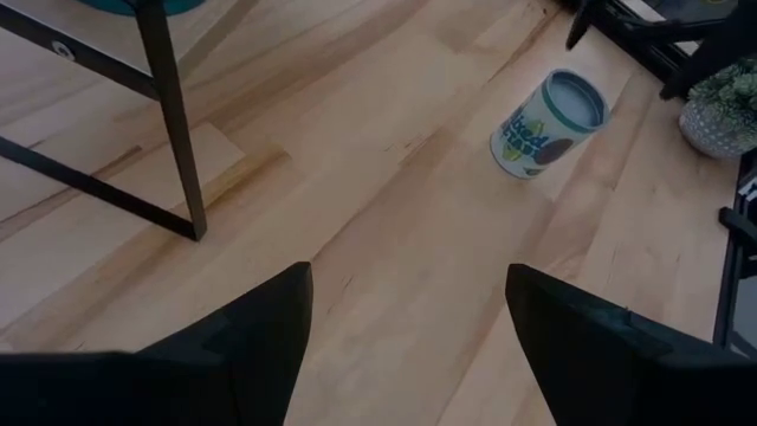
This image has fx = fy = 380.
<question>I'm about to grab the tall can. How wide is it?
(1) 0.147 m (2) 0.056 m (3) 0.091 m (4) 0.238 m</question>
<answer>2</answer>
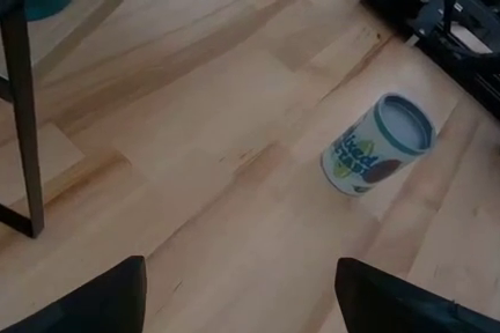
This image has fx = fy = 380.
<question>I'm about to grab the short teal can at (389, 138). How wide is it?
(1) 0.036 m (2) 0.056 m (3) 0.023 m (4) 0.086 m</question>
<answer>2</answer>
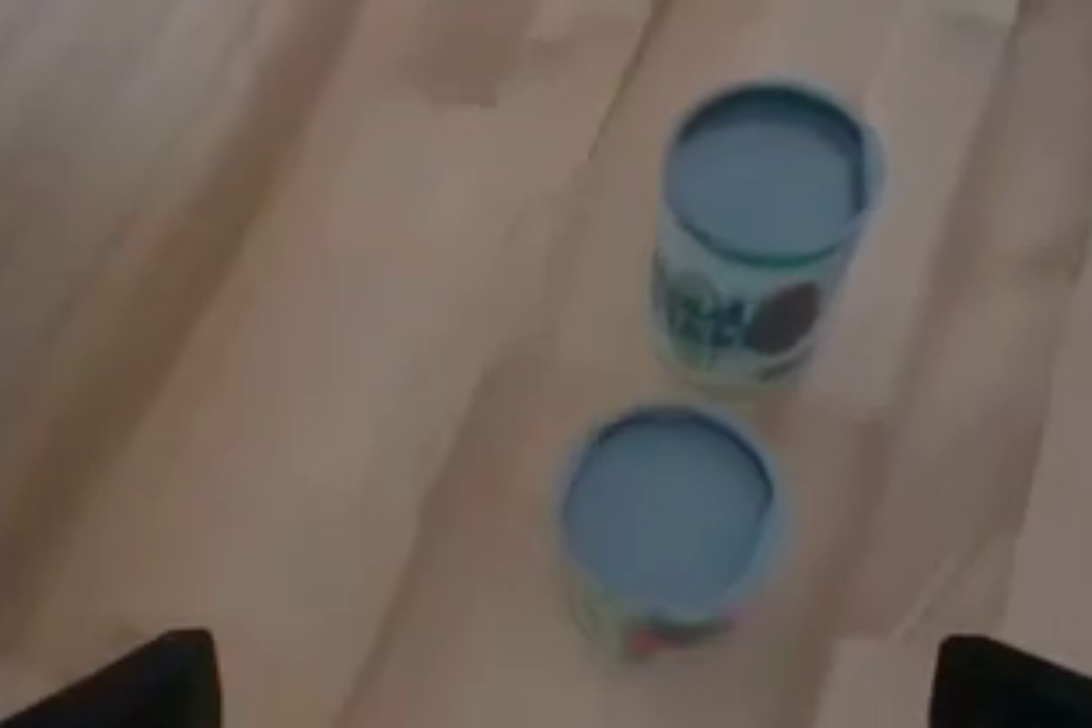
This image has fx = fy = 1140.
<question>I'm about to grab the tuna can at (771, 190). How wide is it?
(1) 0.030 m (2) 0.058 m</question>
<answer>2</answer>
